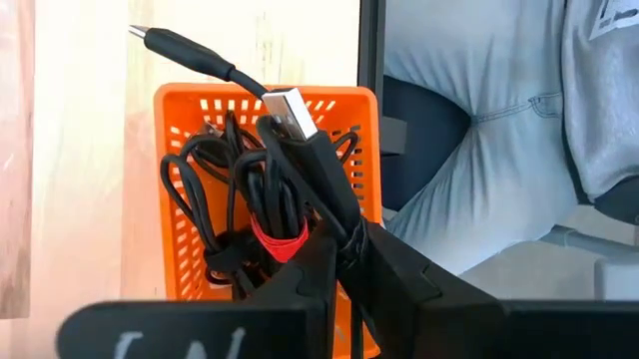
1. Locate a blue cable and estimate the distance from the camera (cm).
This photo doesn't show any blue cable.
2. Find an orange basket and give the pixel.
(x=191, y=104)
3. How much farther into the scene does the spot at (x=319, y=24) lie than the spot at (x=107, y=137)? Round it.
Compared with the spot at (x=107, y=137), the spot at (x=319, y=24) is farther from the lens by 4 cm.
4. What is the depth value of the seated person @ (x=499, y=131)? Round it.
The camera sees the seated person @ (x=499, y=131) at a depth of 47 cm.
